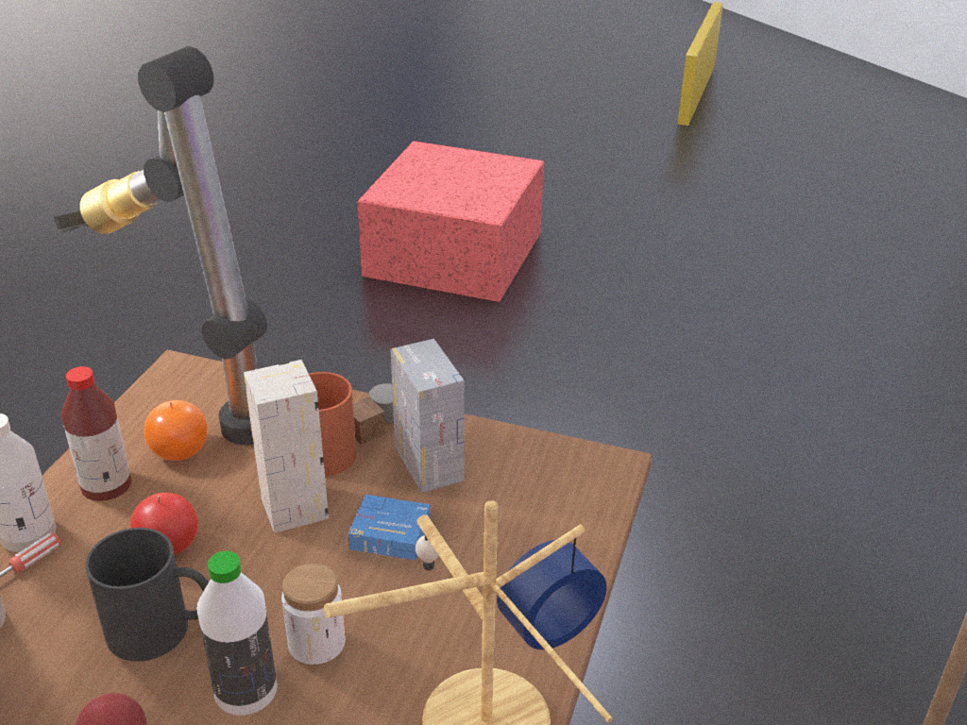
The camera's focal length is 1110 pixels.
**From the camera, how far is the bottle near 236,638? Roughly is fine. Tell me briefly.**
1.1 meters, roughly.

**What's the camera depth reading for point 749,561? Roughly is fine. Tell me briefly.**
About 2.2 meters from the camera.

**What's the range from the camera to the cube near 368,420? Roughly is fine. Tell me briefly.**
That's 1.5 meters.

**How far away does the box near 428,414 sit from the point where this was shot? Roughly is fine. Tell me briefly.**
The box near 428,414 sits about 1.3 meters away.

**how far between the bottle near 236,638 and the box near 428,414
Roughly is fine. Tell me briefly.**
Somewhere around 0.4 meters.

